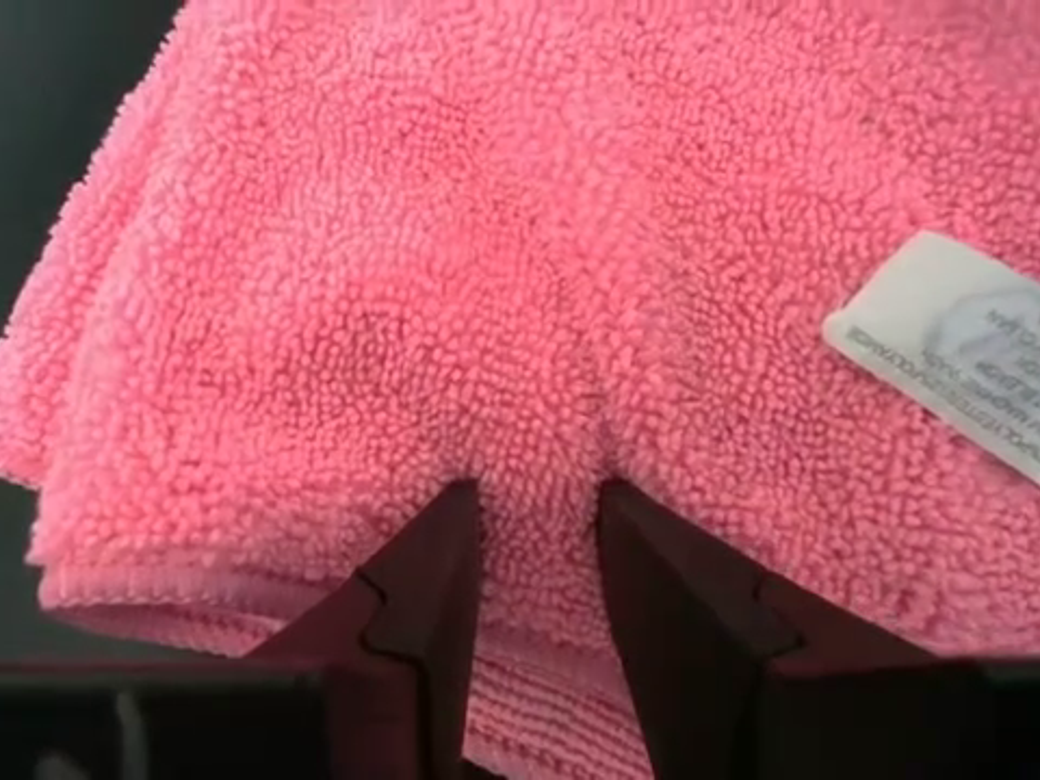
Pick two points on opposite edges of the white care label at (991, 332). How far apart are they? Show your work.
True size ~ 2.6 cm
Edges: (938, 416), (1027, 277)
Apparent size = sqrt((1027 - 938)**2 + (416 - 277)**2) = 165 px
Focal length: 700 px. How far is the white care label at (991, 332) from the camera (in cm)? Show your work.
Distance from the camera = focal length * true size / apparent size = 700 * 2.6 / 165 = 11.0 cm
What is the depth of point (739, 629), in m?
0.06
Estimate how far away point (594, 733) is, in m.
0.10
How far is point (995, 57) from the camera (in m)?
0.12
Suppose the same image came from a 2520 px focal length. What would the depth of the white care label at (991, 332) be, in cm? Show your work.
Distance from the camera = focal length * true size / apparent size = 2520 * 2.6 / 165 = 39.7 cm
